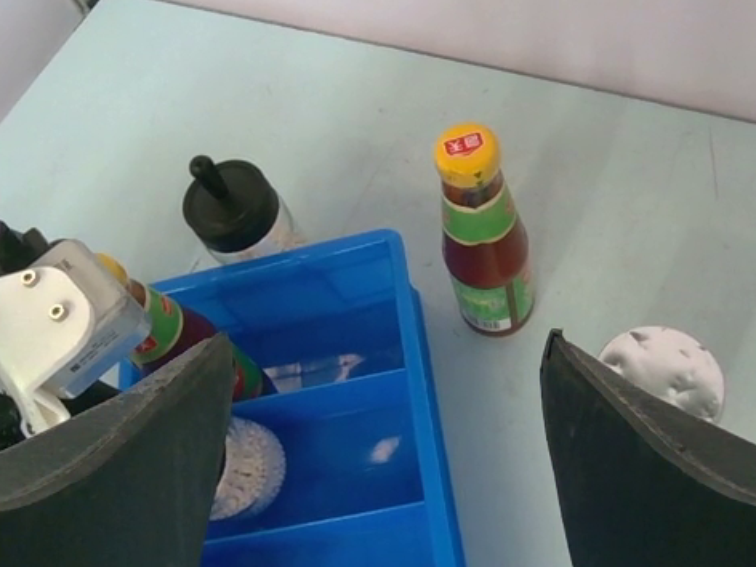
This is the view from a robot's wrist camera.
The sideways correction needed to align the end effector with the black-lidded jar is 100 mm to the left.
Measured left/right from the fingertips, the blue tray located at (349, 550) sits 25 mm to the left.
The distance from the camera to the black-lidded jar is 459 mm.
The forward distance from the fingertips along the tool axis to the blue tray is 62 mm.
